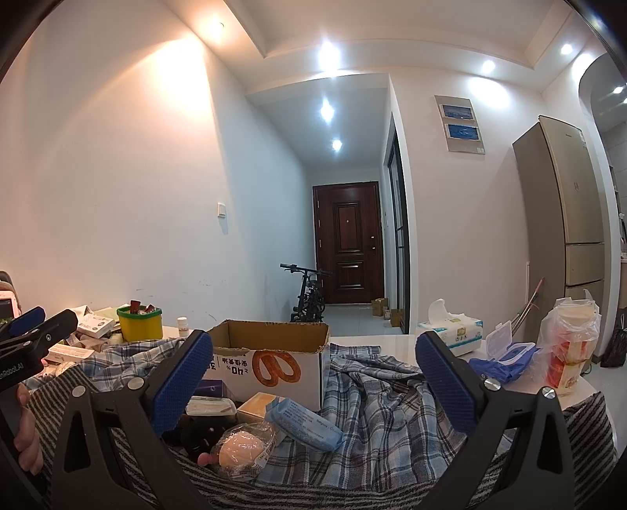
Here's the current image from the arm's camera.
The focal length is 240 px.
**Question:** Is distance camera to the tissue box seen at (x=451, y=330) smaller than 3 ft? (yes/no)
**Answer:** yes

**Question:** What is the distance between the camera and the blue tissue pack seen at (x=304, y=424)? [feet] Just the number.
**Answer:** 0.6

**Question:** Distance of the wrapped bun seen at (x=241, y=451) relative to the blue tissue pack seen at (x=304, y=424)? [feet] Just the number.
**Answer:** 0.2

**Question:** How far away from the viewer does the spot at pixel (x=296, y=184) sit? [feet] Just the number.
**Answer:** 10.8

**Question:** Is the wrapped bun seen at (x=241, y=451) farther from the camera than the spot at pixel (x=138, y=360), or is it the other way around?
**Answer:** spot at pixel (x=138, y=360)

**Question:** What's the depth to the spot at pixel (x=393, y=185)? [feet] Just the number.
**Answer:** 9.5

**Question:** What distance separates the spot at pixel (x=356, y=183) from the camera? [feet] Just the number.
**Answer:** 13.6

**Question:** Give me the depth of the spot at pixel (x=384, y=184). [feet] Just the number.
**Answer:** 11.2

